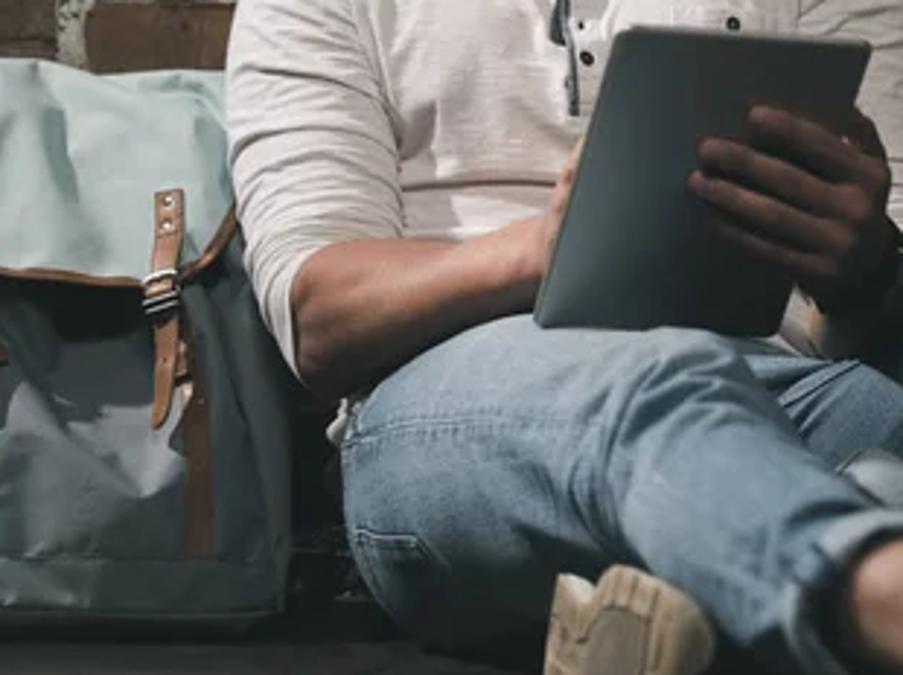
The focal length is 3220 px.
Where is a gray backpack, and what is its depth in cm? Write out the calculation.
Location: (59, 359)
Endpoints: (24, 62), (100, 626)
Apparent size = √((100 - 24)² + (626 - 62)²) = 569 px
True size ≈ 42.1 cm
Depth = focal length × true size / apparent size = 3220 × 42.1 / 569 = 238.2 cm
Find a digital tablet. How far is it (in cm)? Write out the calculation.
Location: (653, 164)
Endpoints: (601, 327), (758, 36)
Apparent size = √((758 - 601)² + (327 - 36)²) = 331 px
True size ≈ 21.3 cm
Depth = focal length × true size / apparent size = 3220 × 21.3 / 331 = 207.2 cm
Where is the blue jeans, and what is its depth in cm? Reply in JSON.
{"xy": [787, 429], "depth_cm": 193.5}
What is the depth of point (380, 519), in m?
2.218
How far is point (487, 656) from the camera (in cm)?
234.0
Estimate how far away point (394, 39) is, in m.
2.404
